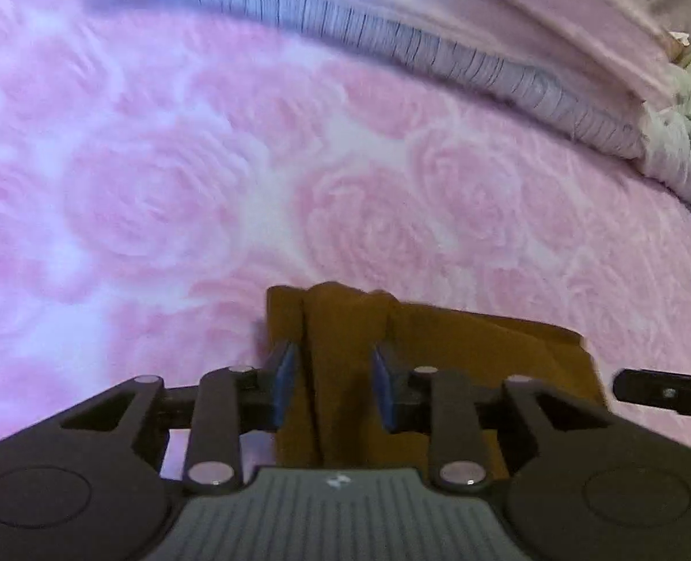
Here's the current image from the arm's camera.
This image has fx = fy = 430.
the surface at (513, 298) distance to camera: 320 mm
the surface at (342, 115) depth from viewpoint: 360 mm
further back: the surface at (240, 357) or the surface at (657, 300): the surface at (657, 300)
